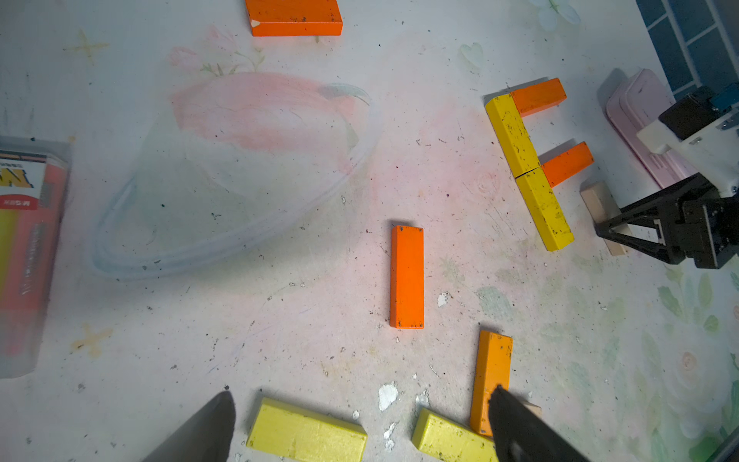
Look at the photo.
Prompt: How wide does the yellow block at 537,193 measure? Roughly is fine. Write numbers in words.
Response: Three centimetres.

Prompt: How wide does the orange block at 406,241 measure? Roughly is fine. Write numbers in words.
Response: Three centimetres.

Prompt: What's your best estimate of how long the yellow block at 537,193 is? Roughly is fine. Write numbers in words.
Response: Nine centimetres.

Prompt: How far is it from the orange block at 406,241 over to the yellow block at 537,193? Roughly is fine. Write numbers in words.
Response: Seventeen centimetres.

